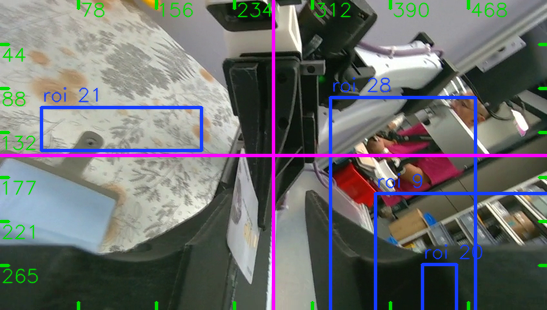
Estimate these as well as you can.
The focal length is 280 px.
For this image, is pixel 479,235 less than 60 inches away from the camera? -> No.
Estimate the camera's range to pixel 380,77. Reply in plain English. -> I'd estimate 14.6 inches.
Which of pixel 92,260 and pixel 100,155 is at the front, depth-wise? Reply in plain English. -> That's pixel 92,260.
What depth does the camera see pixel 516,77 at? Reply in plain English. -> Approximately 30.5 inches.
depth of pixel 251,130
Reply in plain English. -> Around 8.3 inches.
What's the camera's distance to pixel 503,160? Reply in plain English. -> Somewhere near 153.9 inches.
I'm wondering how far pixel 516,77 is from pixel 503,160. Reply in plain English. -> Looks like 160.3 inches.
